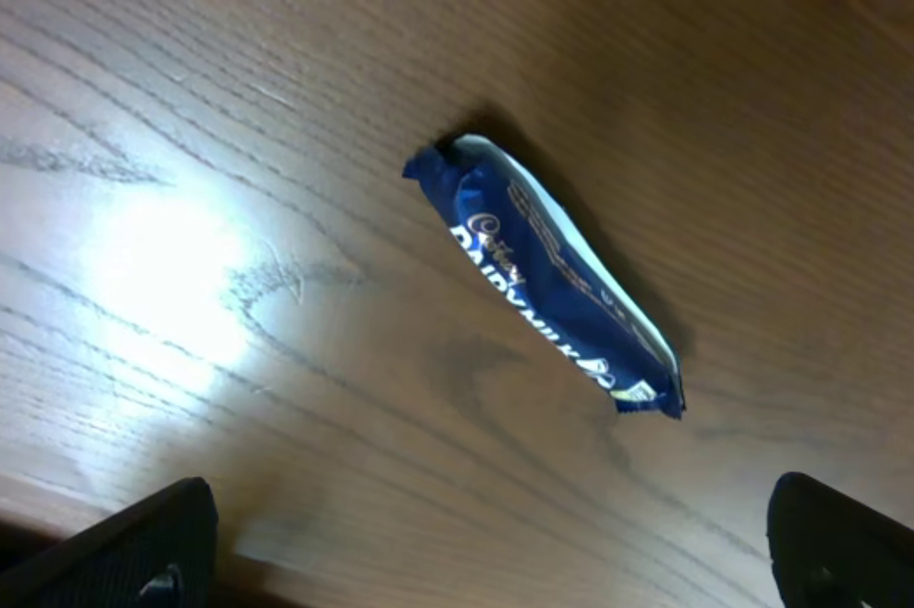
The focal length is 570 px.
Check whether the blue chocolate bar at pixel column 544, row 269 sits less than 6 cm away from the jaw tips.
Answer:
no
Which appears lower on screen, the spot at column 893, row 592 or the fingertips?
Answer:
the spot at column 893, row 592
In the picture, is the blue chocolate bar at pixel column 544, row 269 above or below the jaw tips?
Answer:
above
